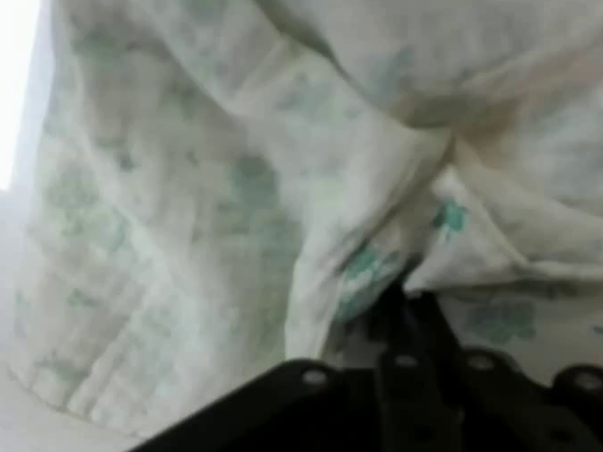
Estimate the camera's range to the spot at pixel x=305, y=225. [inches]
Estimated at 6.4 in.
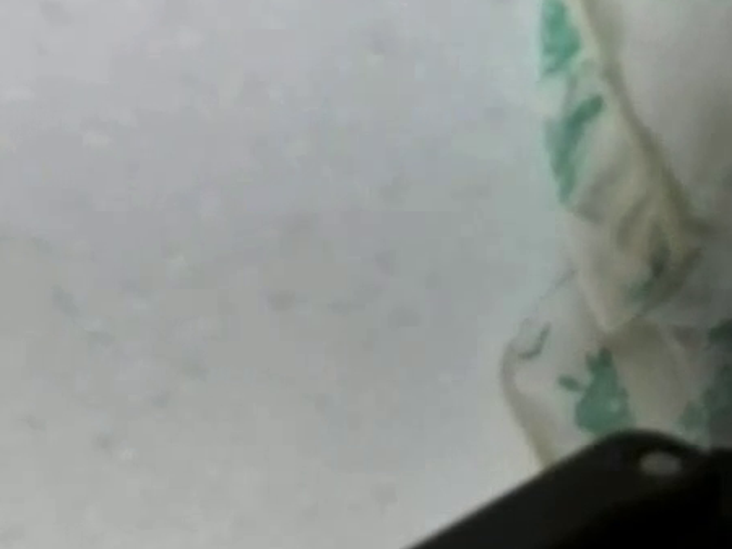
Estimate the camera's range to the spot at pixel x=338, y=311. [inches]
Estimated at 6.5 in.
